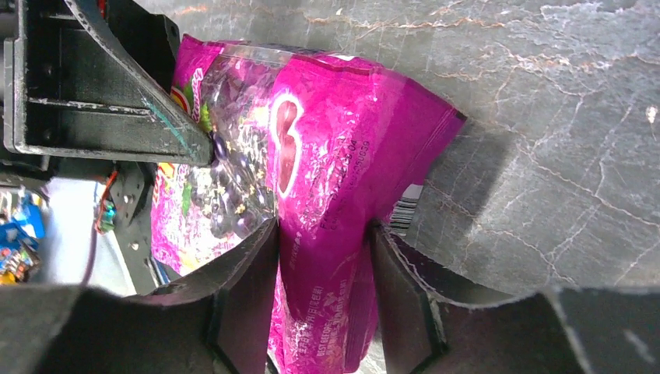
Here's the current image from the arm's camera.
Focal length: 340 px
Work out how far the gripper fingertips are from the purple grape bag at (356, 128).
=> 2.1in
